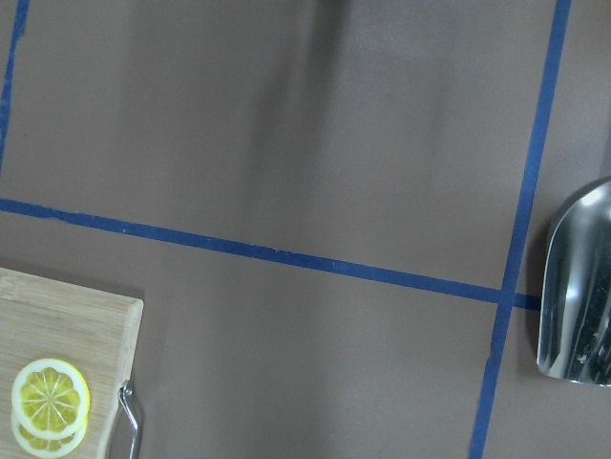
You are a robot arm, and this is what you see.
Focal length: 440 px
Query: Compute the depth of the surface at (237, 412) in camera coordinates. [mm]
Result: 335
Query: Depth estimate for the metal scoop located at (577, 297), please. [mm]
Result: 294
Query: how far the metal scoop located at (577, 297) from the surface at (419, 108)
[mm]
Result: 168
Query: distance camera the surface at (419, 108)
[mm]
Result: 319
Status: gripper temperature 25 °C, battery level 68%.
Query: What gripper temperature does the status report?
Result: 25 °C
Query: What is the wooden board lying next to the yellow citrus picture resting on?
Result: It is resting on the grey surface marked with blue lines.
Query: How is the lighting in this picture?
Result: The lighting is fairly dim, with a soft shadow near the top.
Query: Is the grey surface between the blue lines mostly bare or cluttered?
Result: It is mostly bare, with objects only near the edges.
